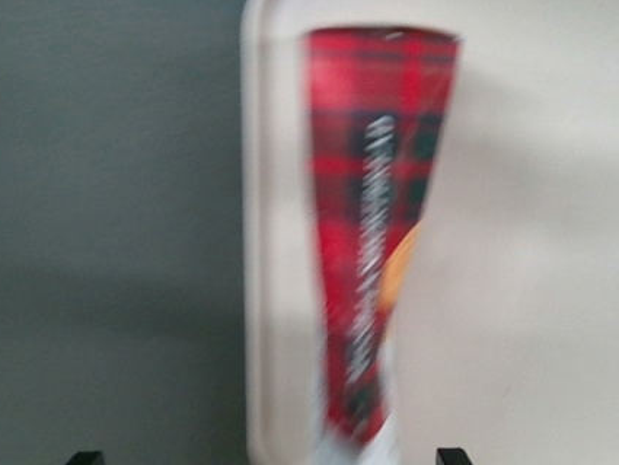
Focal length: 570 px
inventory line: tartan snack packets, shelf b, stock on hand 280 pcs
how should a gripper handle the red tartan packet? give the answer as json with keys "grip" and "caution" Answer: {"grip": "close gently across its narrow sides", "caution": "don't squeeze hard, the contents might be fragile"}
depth from camera for pixel (x=168, y=13)
No need to be exact. Answer: 24 cm
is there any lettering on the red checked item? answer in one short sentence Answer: yes, there's pale lettering running along it.
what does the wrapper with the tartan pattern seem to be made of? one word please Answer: plastic
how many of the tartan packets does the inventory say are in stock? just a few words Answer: 280 pcs
Is the spot located at (x=369, y=282) farther from the camera than pixel (x=75, y=277)? True or false? Answer: false
